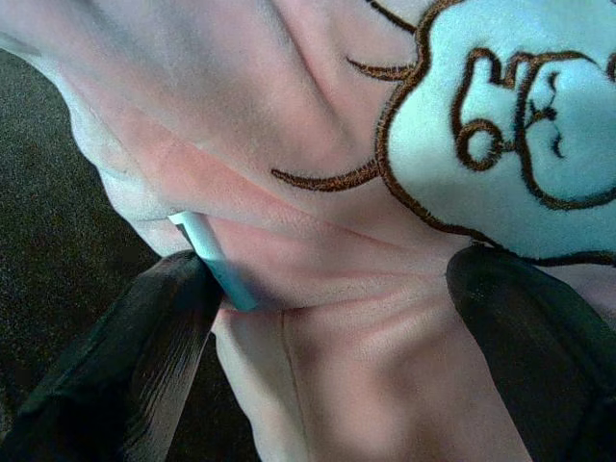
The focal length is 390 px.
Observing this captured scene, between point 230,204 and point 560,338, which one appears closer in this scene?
point 560,338

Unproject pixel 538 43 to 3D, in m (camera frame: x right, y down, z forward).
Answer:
(0.047, -0.039, 0.081)

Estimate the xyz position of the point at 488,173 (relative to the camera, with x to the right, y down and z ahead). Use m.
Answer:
(0.039, -0.013, 0.086)

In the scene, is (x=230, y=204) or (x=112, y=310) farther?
(x=230, y=204)

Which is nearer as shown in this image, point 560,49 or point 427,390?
point 560,49

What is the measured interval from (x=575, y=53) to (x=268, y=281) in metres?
0.085

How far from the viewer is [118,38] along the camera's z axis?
0.243 ft

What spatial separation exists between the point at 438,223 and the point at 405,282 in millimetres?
19

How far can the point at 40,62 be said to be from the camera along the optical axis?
0.262 feet

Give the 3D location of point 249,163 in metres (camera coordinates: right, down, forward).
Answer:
(-0.013, -0.015, 0.085)

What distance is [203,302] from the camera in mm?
92

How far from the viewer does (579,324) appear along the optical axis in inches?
2.51

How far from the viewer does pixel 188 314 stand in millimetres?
80

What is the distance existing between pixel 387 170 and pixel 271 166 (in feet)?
0.084

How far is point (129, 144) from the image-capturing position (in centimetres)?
8.8

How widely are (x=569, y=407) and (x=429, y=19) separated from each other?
7.6 centimetres

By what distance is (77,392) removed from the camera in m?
0.055

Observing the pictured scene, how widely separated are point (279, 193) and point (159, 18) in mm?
41

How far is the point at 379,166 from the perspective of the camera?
87 millimetres

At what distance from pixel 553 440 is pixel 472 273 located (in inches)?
1.38

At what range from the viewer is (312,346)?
10.9 cm
